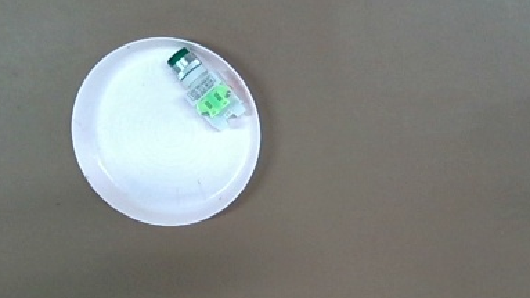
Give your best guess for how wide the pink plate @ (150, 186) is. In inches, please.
That'd be about 7.4in.

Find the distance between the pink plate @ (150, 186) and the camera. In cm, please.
54.9cm, roughly.

